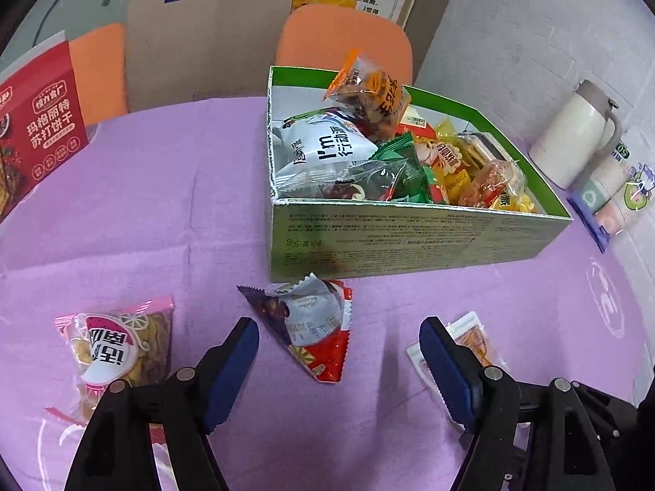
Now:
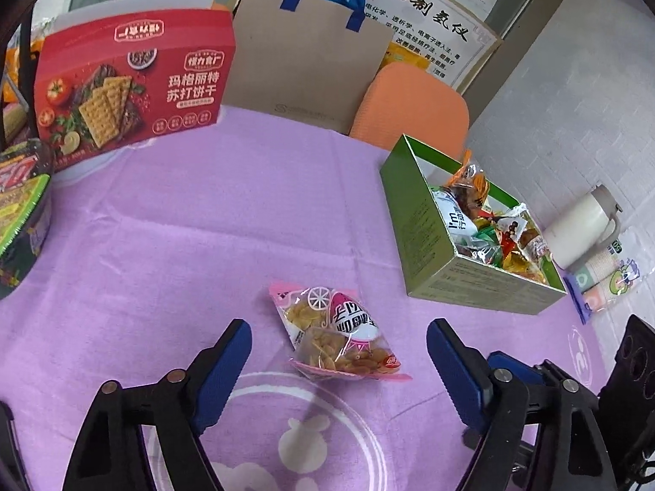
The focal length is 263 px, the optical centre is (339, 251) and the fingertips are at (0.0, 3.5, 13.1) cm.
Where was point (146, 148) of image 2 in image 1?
[32, 196]
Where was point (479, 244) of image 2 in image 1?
[365, 168]
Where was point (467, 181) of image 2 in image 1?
[356, 88]
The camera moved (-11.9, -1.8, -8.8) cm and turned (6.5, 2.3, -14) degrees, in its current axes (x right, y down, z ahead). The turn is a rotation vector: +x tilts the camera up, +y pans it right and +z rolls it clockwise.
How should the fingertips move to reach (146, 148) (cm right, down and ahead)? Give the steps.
In image 1: (32, 196)
Lens distortion: too large to triangulate
Estimated depth ≈ 21.1 cm
Right of the camera ≈ -20.8 cm
Down from the camera ≈ -11.2 cm
From the fingertips = (right, down, depth) - fingertips = (-20.8, -11.2, 21.1) - (0.0, 3.5, 13.1) = (-20.8, -14.7, 8.0) cm
Would closing now pinch that exact spot? no
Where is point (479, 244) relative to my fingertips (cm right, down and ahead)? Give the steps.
In image 1: (365, 168)
Lens distortion: too large to triangulate
Estimated depth ≈ 23.1 cm
Right of the camera ≈ 13.7 cm
Down from the camera ≈ -0.7 cm
From the fingertips = (right, down, depth) - fingertips = (13.7, -0.7, 23.1) - (0.0, 3.5, 13.1) = (13.7, -4.2, 10.0) cm
Would closing now pinch that exact spot? no
